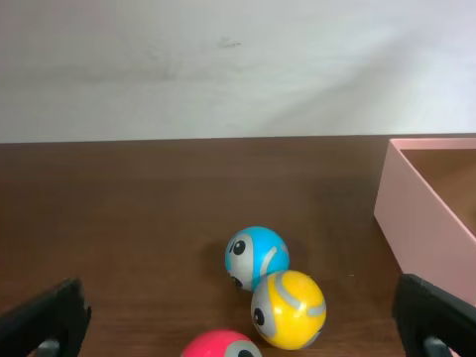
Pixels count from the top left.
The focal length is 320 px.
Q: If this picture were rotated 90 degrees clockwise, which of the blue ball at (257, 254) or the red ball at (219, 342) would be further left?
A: the red ball
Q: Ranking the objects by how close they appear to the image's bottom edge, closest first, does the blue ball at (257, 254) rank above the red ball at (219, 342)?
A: no
